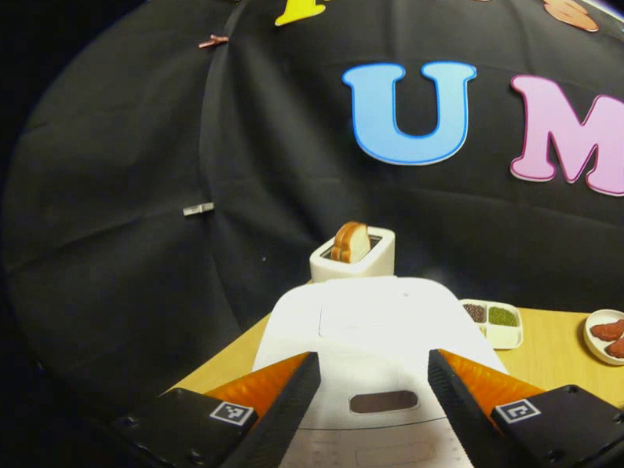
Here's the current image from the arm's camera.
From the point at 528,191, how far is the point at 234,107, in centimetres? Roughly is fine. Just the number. 86
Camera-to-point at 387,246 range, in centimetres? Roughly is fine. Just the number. 51
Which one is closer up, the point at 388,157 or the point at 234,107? point at 388,157
